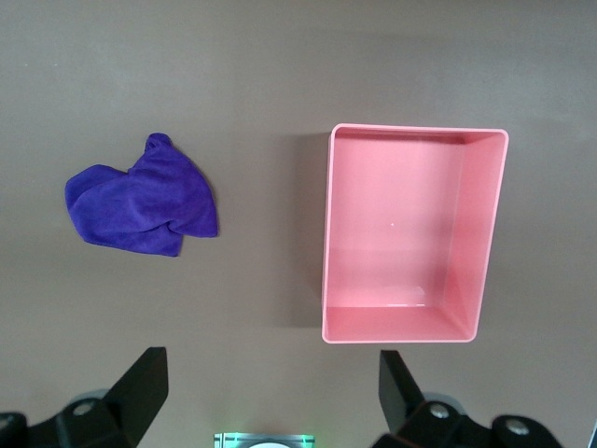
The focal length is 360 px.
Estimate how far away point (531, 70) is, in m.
0.549
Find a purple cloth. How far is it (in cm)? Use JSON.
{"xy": [142, 209], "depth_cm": 53.7}
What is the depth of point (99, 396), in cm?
65.2
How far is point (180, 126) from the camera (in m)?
0.544
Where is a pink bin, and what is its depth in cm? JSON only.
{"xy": [413, 191], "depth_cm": 58.7}
